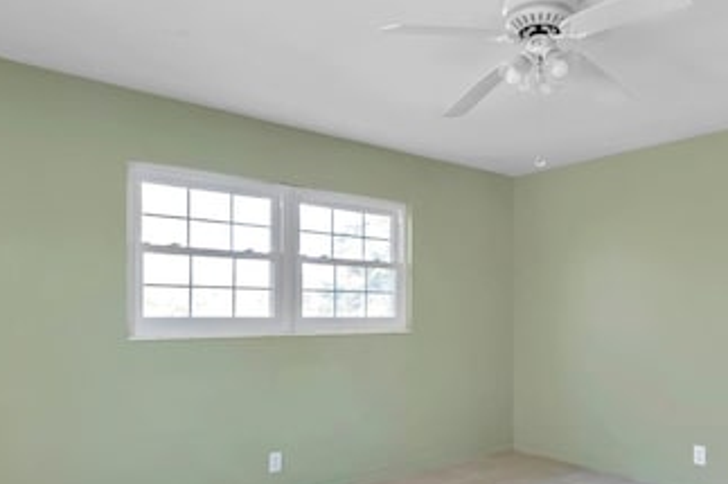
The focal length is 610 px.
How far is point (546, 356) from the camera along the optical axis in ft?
16.3

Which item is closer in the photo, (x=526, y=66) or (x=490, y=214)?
(x=526, y=66)

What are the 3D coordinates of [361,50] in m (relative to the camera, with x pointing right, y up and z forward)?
(0.02, 0.88, 3.01)

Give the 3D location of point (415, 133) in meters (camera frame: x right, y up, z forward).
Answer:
(0.39, 0.73, 4.29)

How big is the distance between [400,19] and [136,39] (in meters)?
1.23

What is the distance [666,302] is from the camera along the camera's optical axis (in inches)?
160

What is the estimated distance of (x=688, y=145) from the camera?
4.04 meters

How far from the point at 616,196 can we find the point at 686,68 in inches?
68.2

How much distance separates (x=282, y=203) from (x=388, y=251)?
95 centimetres

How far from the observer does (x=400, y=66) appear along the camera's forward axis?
123 inches

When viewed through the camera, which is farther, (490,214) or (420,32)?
(490,214)

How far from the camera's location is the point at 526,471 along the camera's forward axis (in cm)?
449

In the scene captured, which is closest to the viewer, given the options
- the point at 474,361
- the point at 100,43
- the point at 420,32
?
the point at 420,32

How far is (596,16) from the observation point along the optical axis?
201 centimetres

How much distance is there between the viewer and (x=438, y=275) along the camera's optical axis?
16.2ft

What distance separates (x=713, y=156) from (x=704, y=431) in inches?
74.4

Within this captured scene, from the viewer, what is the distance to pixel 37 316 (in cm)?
340

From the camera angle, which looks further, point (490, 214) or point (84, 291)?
point (490, 214)

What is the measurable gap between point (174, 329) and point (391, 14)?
7.21 feet

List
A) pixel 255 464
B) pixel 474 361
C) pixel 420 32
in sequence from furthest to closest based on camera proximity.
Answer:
pixel 474 361 → pixel 255 464 → pixel 420 32

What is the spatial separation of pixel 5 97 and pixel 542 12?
8.70 feet

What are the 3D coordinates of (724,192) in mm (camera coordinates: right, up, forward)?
(2424, 344, 3781)

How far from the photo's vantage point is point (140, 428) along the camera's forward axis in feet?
11.8
